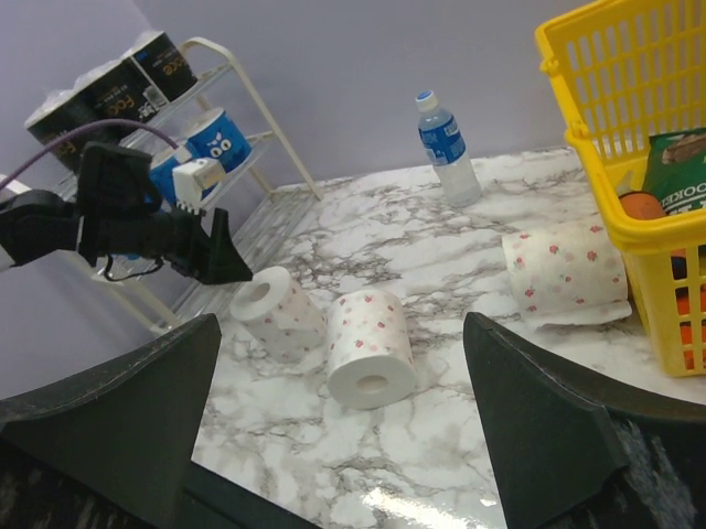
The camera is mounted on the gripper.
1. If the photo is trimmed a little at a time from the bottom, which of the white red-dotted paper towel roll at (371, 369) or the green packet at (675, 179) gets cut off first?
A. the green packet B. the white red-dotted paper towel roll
B
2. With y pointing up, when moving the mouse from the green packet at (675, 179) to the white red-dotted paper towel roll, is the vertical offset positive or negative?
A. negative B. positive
A
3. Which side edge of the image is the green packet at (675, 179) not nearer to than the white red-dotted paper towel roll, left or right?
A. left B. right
A
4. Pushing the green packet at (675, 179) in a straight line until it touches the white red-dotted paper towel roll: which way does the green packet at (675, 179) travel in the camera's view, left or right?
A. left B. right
A
